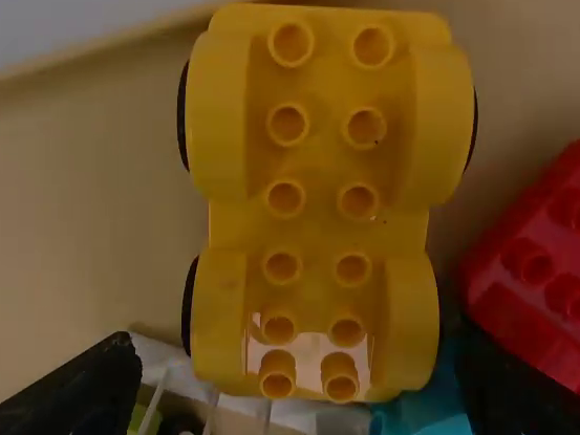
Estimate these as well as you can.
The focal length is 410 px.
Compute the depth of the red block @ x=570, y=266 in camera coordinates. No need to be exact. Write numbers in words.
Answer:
ten centimetres
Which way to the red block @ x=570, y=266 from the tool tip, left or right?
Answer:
right
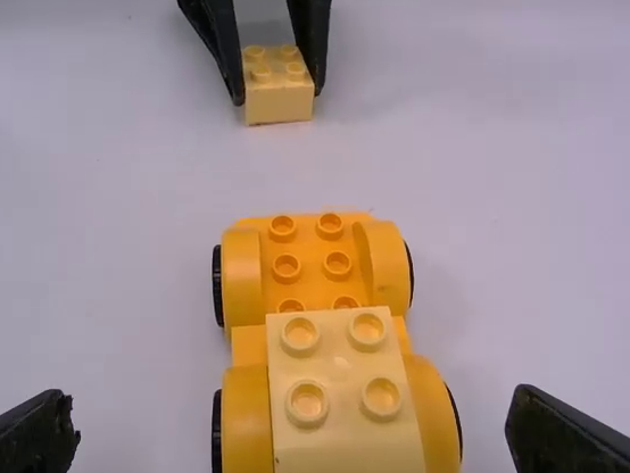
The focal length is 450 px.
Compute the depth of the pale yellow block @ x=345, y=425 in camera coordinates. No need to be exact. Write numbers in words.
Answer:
nine centimetres
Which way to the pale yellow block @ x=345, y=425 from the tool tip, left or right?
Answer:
right
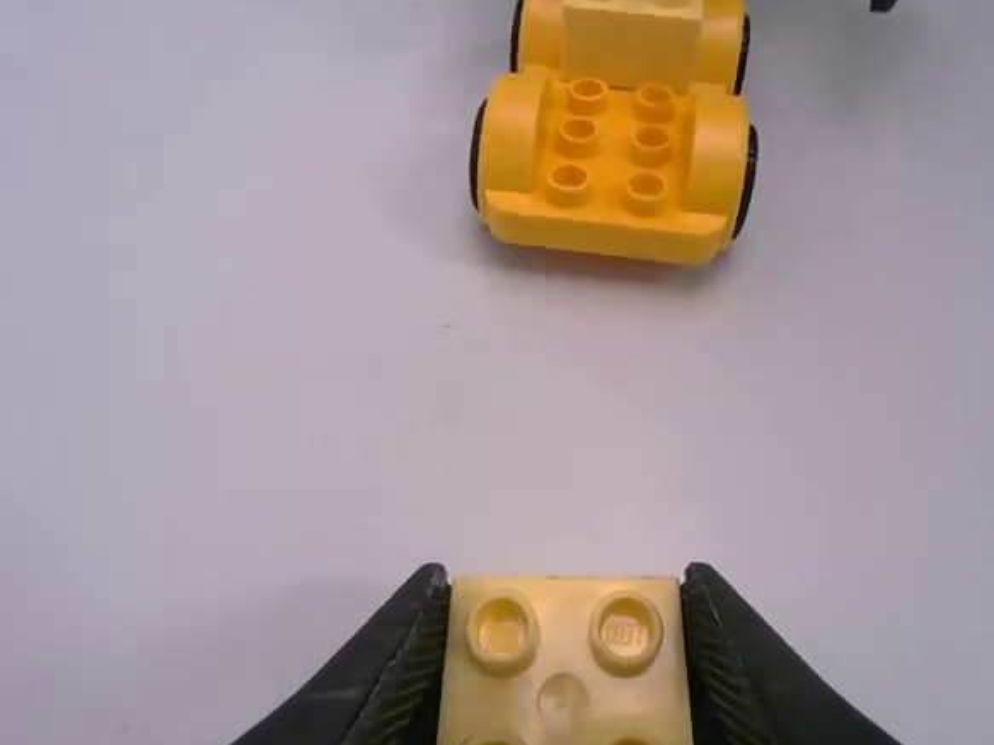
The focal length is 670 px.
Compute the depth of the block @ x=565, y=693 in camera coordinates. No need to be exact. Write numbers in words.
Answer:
nine centimetres
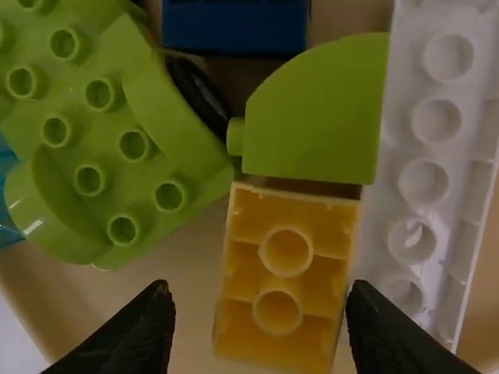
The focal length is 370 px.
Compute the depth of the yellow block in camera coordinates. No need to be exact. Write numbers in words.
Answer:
eight centimetres
